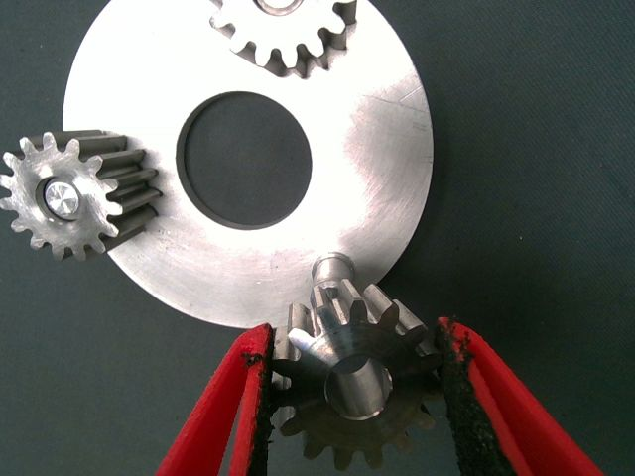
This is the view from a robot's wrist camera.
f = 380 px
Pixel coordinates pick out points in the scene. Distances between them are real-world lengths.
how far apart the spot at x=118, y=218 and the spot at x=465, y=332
11.1 cm
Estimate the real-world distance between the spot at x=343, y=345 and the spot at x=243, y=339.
2.2 cm
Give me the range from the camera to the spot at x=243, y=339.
8.5 cm
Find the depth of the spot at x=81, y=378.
17.7 cm
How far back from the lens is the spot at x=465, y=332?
8.2 cm
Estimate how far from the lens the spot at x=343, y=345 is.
8.3 cm
